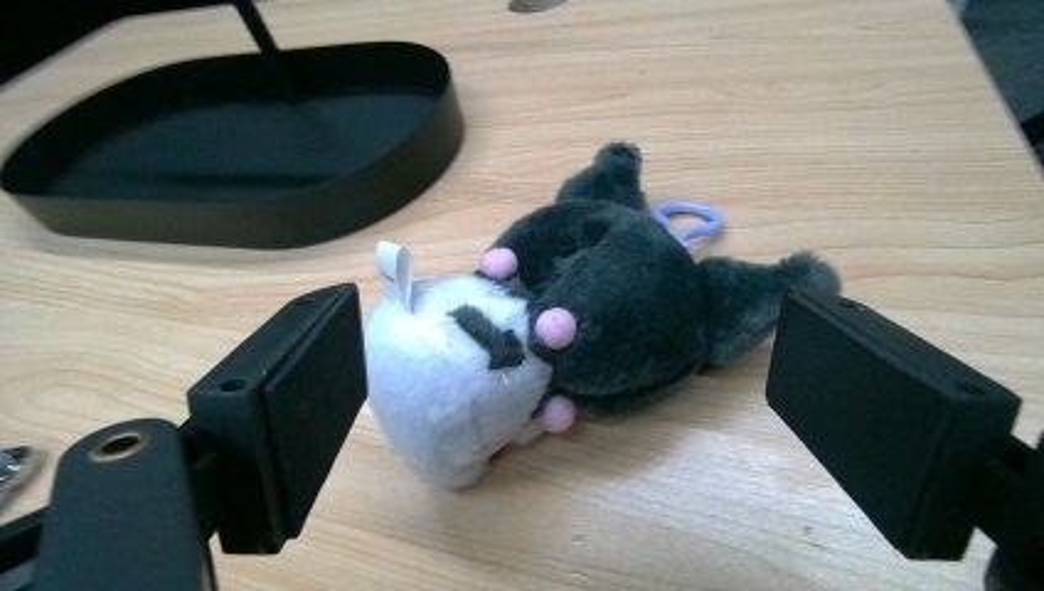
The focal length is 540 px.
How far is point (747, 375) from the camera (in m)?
0.164
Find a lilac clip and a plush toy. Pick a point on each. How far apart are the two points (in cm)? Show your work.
Lilac clip: at (668, 208), depth ≈ 21.9 cm
Plush toy: at (589, 316), depth ≈ 13.9 cm
Offset in the image plane ≈ 5.9 cm
Depth offset = 21.9 - 13.9 = 8.0 cm
Straight-line distance = √(offset in the image plane² + depth offset²) = √(5.9² + 8.0²) = 9.9 cm
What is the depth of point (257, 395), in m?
0.065
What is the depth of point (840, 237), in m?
0.193
